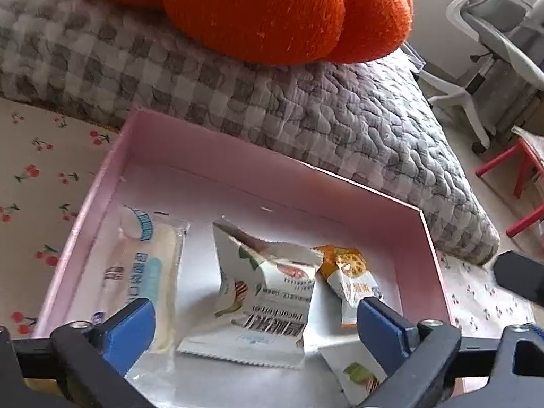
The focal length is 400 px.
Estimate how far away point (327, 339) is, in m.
0.258
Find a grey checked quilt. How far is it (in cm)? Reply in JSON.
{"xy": [153, 63], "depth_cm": 29.6}
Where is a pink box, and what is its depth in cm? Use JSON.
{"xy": [259, 162], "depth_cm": 30.1}
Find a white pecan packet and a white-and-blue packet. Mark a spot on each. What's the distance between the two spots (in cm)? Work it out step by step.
White pecan packet: at (265, 302), depth ≈ 20.2 cm
White-and-blue packet: at (148, 270), depth ≈ 21.4 cm
Offset across the image ≈ 6.6 cm
Depth offset = 21.4 - 20.2 = 1.2 cm
Total distance = sqrt(offset across the image^2 + depth offset^2) = sqrt(6.6^2 + 1.2^2) = 6.7 cm
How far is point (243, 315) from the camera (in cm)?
20.3
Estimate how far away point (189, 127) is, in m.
0.280
